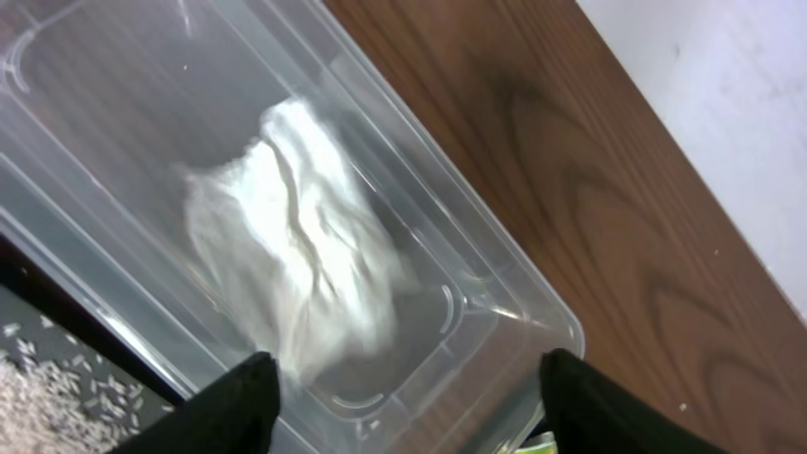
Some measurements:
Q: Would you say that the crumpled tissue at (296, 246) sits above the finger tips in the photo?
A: yes
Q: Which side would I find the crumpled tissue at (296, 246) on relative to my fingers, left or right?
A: left
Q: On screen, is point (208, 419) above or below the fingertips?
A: below
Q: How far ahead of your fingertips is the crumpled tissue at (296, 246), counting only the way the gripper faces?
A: 14.6 cm
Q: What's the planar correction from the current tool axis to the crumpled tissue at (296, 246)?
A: left by 6.6 cm, down by 4.6 cm
